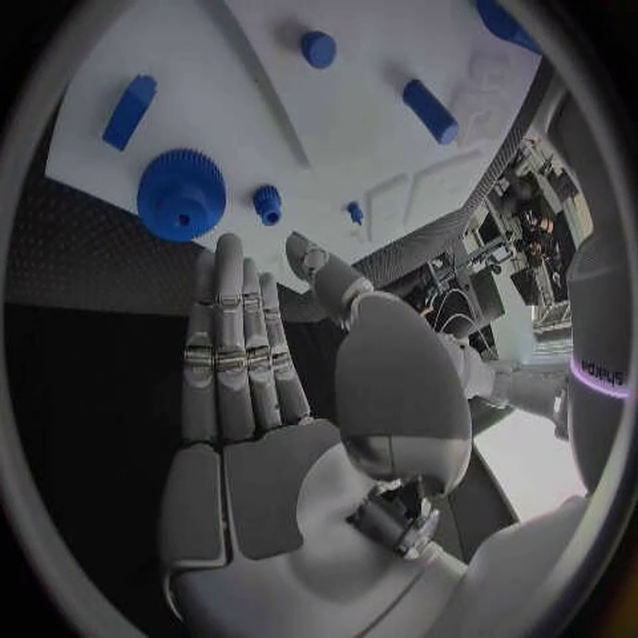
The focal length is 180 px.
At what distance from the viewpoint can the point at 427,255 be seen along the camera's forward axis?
0.527 meters

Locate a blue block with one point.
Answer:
(128, 109)

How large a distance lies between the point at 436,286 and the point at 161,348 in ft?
4.481

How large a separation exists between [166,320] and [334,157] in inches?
11.80

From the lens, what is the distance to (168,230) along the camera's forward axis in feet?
0.301

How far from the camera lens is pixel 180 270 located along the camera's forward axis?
0.537 ft

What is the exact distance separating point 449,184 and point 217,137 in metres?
0.286

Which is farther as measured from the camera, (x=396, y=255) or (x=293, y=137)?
(x=396, y=255)

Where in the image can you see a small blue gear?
(269,202)

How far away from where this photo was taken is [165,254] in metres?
0.135

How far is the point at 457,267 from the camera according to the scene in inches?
36.66

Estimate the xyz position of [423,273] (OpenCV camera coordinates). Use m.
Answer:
(0.882, -0.299, 1.270)

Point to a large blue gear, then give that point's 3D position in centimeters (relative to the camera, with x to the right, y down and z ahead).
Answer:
(180, 196), at (-7.8, -5.8, 7.8)

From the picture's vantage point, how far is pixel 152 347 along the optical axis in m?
0.208

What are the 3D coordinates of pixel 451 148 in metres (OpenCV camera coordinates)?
(0.155, -0.155, 0.131)

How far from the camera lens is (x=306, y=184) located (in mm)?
139

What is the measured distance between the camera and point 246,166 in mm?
103

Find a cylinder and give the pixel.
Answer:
[431, 109]

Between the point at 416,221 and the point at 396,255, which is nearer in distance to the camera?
the point at 416,221

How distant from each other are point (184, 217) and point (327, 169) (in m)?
0.111

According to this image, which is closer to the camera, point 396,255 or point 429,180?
point 429,180
